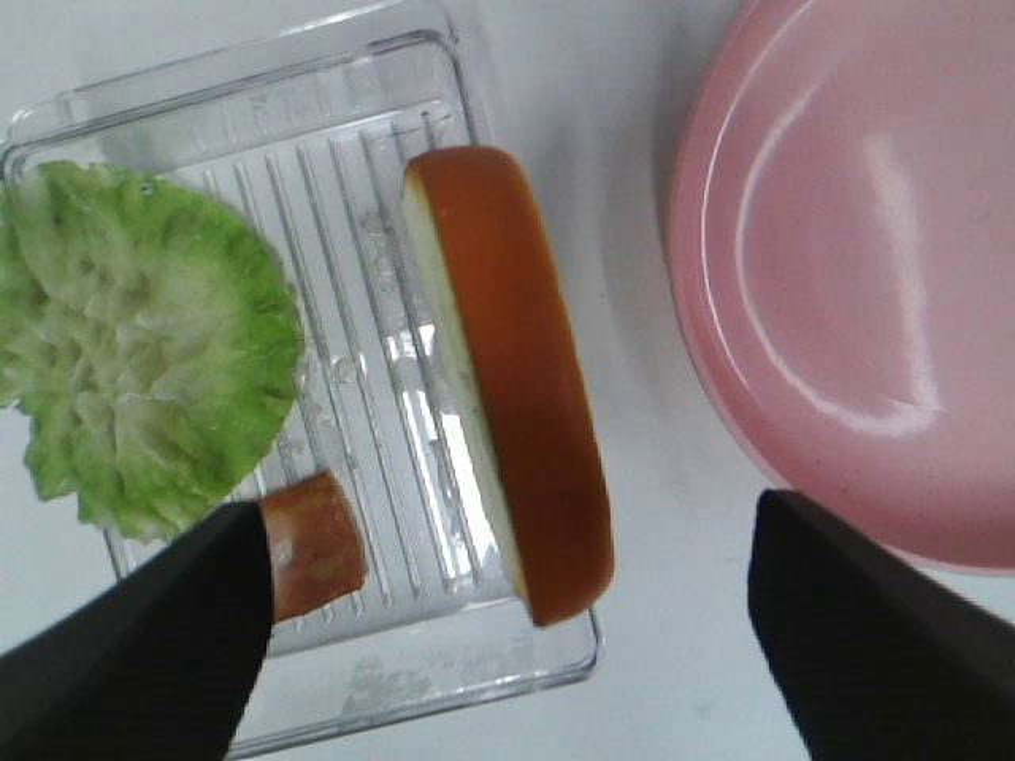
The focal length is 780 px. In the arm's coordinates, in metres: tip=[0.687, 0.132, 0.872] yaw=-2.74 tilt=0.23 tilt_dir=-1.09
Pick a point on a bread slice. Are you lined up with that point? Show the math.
Bread slice: pixel (514, 430)
Going straight down, the gripper lands at: (504, 527)
Offset right in the picture ≈ 0.002 m
Offset up in the picture ≈ 0.017 m
Picture right, in the arm's axes = (cos(yaw), sin(yaw)) = (cos(-2.74), sin(-2.74)) = (-0.920, -0.391)
Picture up, in the arm's axes = (-sin(yaw), cos(yaw)) = (0.391, -0.920)
Move = offset right × picture right + offset up × picture up = 0.002 × (-0.920, -0.391) + 0.017 × (0.391, -0.920) = (0.005, -0.016) m
New position = tip + move = (0.687, 0.132) + (0.005, -0.016) = (0.692, 0.116) m
Distance to move = √(0.005² + (-0.016)²) = 0.017 m
Lined up (within 0.02 m)? 0.017 < 0.02, so yes
